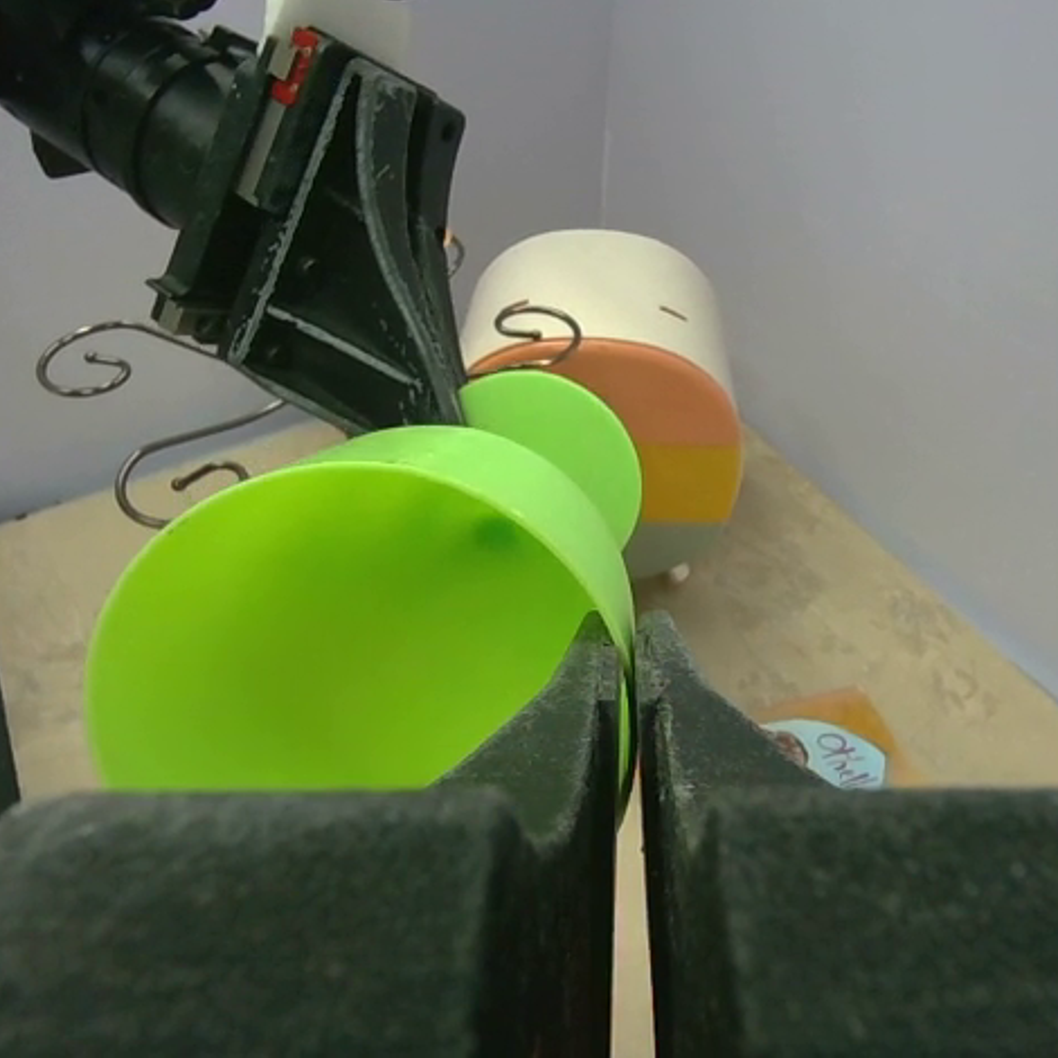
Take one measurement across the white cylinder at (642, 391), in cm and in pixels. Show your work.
Physical size ≈ 26.7 cm
Edges: (522, 241), (733, 505)
Size in pixels = √((733 − 522)² + (505 − 241)²) = 338 px
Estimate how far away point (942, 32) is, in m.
0.60
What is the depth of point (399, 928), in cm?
3.1
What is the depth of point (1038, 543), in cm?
69.2
